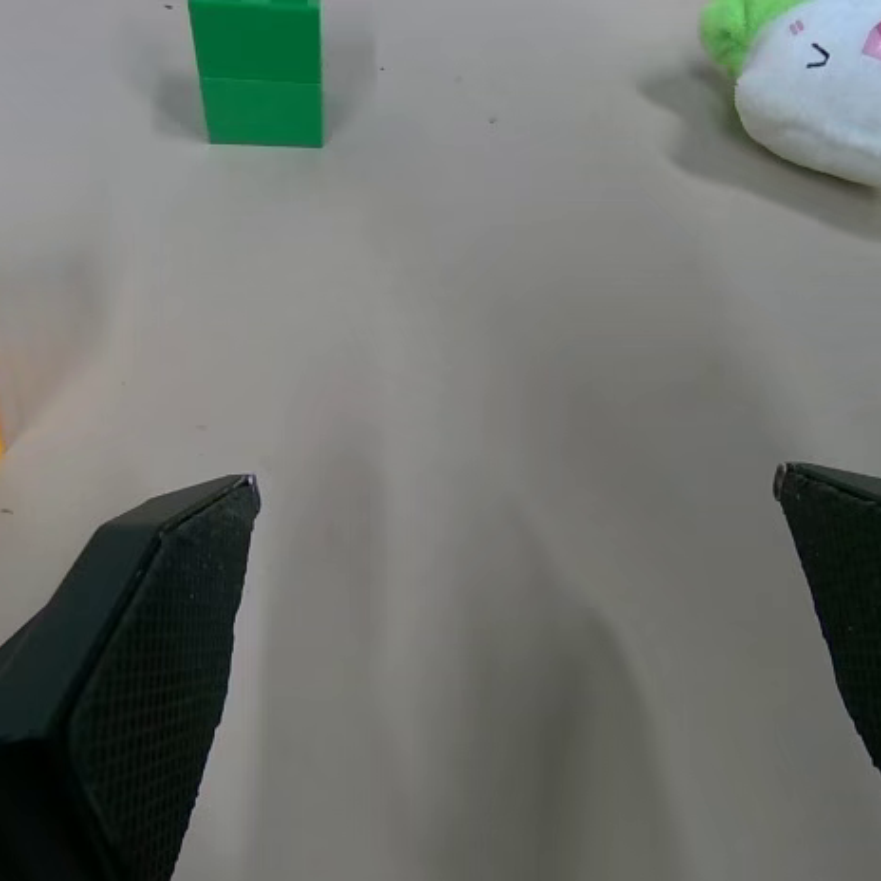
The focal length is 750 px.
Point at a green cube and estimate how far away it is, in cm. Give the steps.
Position in the image: (253, 112)
Opposite edges: (206, 110), (322, 115)
Span in pixels = √((322 − 206)² + (115 − 110)²) = 116 px
True span ≈ 3.1 cm
Distance = focal length × true span / span in pixels = 750 × 3.1 / 116 = 20.0 cm
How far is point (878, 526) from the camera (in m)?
0.079
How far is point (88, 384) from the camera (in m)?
0.160
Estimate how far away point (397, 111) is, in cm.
23.4
